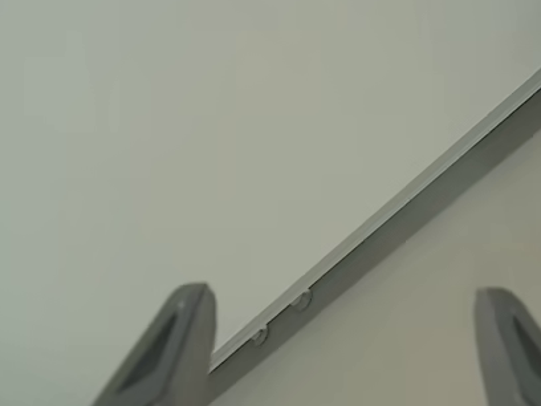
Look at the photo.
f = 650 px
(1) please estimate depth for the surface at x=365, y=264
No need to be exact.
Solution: Depth: 90 centimetres.
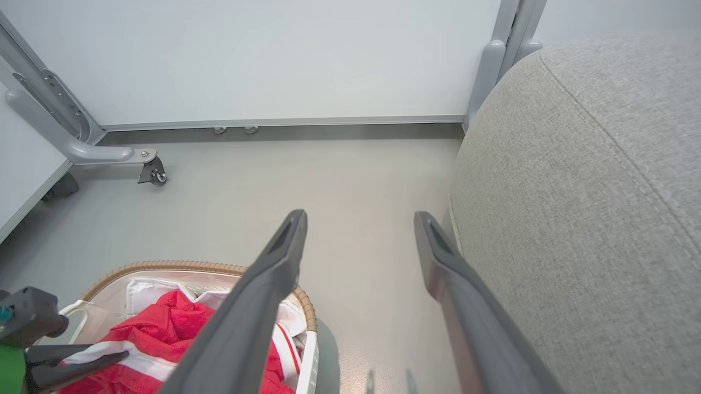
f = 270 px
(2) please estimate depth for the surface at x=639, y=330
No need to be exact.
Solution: Depth: 12 centimetres.
